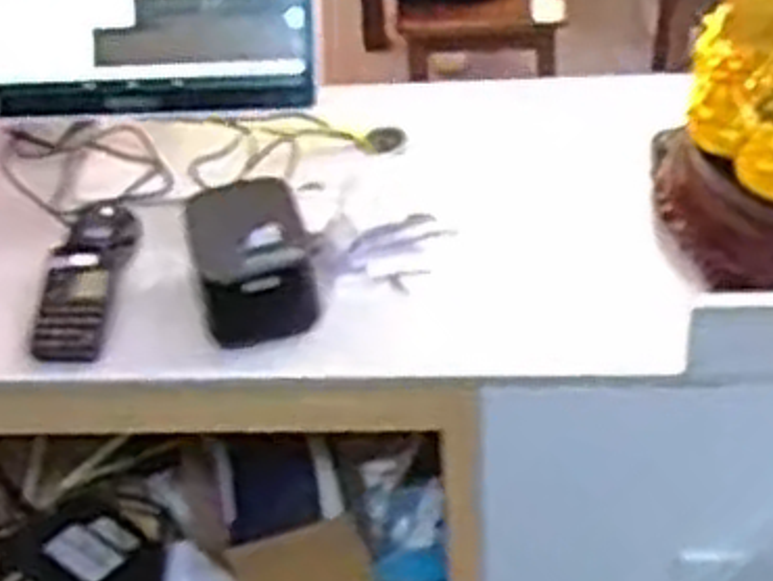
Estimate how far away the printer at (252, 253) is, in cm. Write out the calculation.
Edge pixels: (237, 180), (275, 342)
Real size: about 16.2 cm
Size in pixels = sqrt((275 - 237)^2 + (342 - 180)^2) = 166 px
Focal length: about 1360 px
Distance from the camera = focal length * real size / size in pixels = 1360 * 16.2 / 166 = 132.7 cm
